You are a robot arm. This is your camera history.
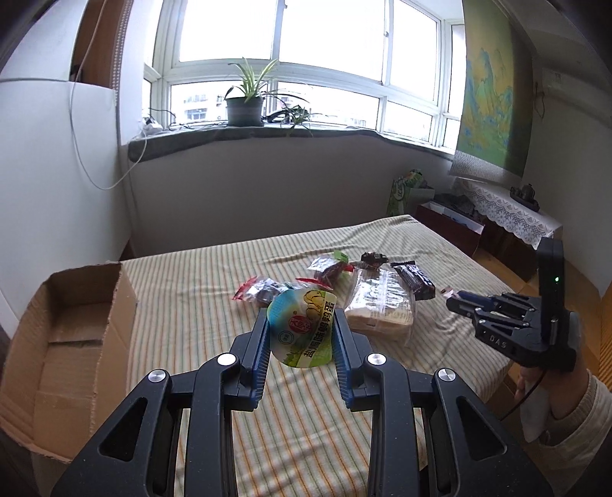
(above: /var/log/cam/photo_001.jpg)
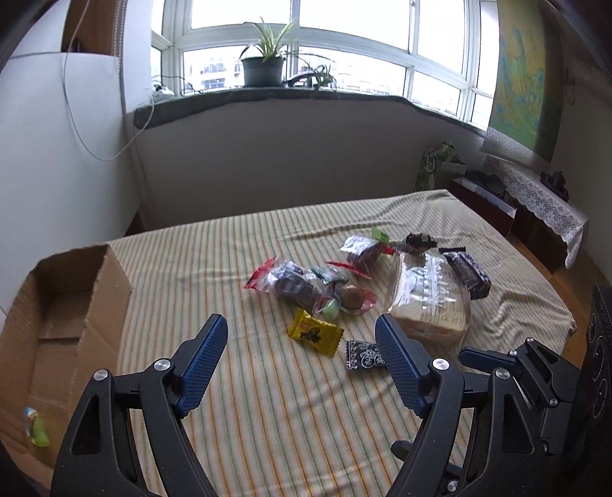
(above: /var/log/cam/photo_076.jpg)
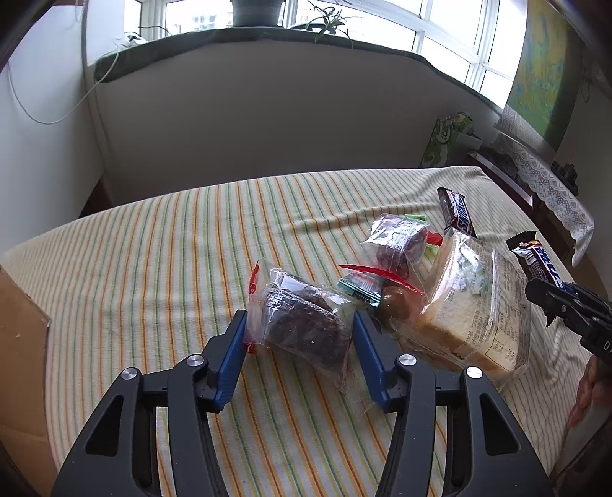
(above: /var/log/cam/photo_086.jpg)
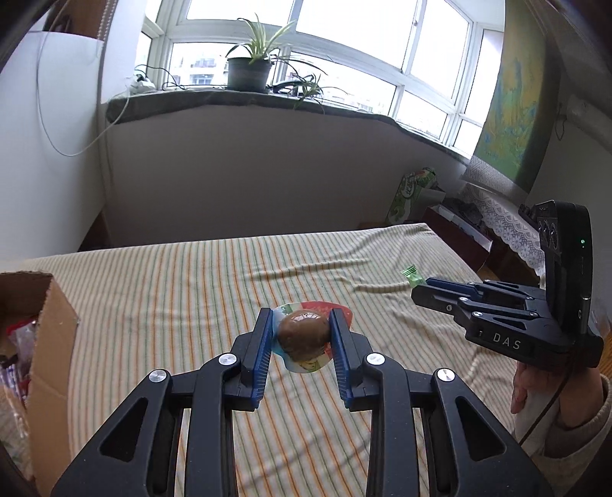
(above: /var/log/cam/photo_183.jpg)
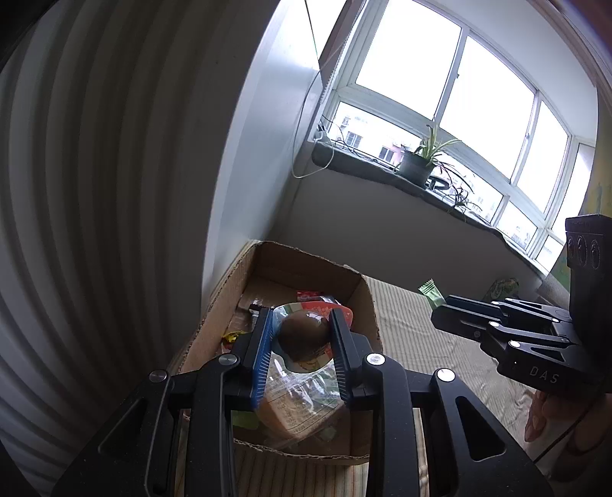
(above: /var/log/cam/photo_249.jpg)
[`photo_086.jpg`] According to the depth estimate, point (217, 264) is 6.0 in from the camera.
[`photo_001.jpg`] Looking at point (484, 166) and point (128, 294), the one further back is point (484, 166).
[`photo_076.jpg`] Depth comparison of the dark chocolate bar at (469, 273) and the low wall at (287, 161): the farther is the low wall.
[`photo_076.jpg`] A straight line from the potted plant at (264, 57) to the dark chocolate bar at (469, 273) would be 30.6 in long.
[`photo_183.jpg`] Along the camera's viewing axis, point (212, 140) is 22.3 in out.
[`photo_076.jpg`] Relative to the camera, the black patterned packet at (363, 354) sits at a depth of 7.1 in.
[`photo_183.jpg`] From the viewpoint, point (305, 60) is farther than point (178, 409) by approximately 40.0 in.
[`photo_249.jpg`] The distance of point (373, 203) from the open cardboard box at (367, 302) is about 23.3 in.
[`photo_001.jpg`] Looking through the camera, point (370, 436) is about 6.2 in away.
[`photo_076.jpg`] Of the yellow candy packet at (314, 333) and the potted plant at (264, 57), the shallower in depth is the yellow candy packet.
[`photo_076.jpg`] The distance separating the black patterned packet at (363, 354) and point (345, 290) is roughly 2.7 in.
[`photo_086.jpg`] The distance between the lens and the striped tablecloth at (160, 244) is 6.1 in.
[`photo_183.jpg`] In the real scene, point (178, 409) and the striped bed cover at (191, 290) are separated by 7.7 in, point to point.
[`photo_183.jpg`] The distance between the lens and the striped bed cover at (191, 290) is 9.4 in.
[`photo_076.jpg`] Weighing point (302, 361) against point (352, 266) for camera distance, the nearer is point (302, 361).
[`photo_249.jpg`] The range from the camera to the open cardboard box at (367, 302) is 11.7 in.
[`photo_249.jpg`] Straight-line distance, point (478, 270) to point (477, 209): 37.5 in.
